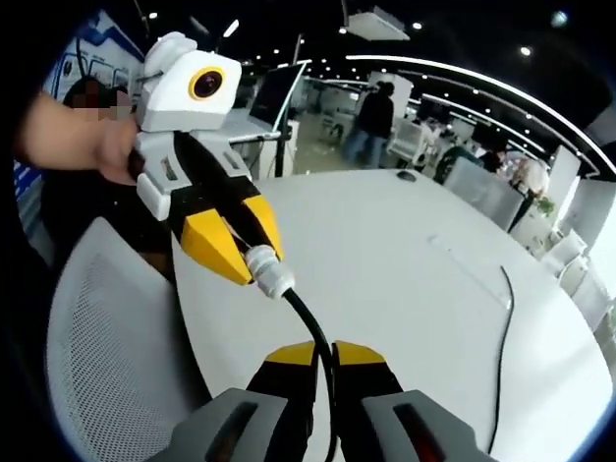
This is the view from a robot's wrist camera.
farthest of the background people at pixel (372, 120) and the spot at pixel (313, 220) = The background people at pixel (372, 120)
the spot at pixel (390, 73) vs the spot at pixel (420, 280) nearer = The spot at pixel (420, 280)
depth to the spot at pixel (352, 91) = 424.1 cm
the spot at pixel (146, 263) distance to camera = 27.0 cm
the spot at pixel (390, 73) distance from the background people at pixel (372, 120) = 304.9 cm
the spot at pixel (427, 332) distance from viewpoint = 26.9 cm
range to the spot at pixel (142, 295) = 22.7 cm
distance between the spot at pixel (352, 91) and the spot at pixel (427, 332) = 545.1 cm
